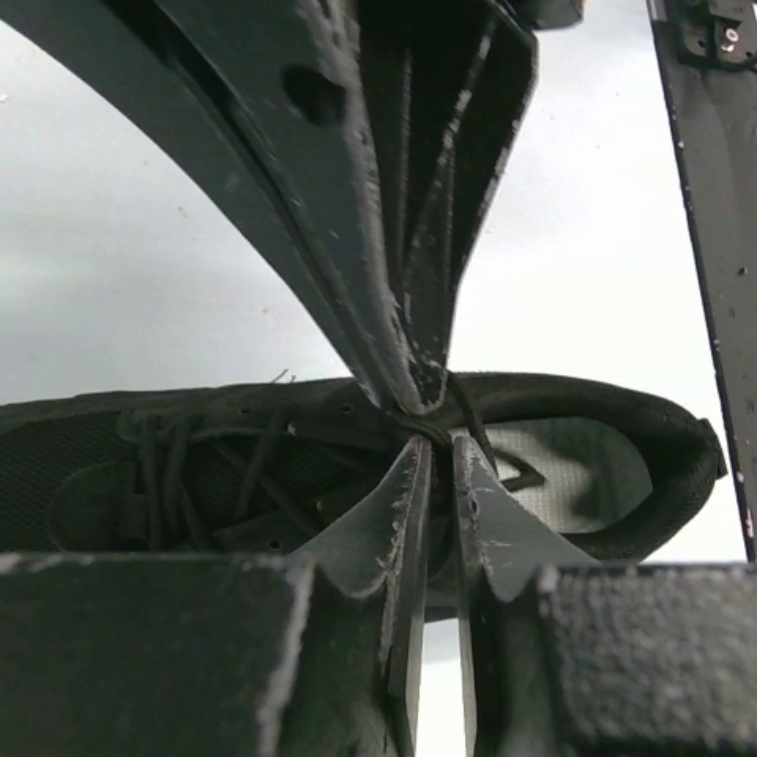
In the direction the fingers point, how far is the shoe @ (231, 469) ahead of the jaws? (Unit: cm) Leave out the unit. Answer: 1.5
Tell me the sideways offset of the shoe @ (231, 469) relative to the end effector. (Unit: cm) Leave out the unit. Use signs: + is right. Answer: -6.3
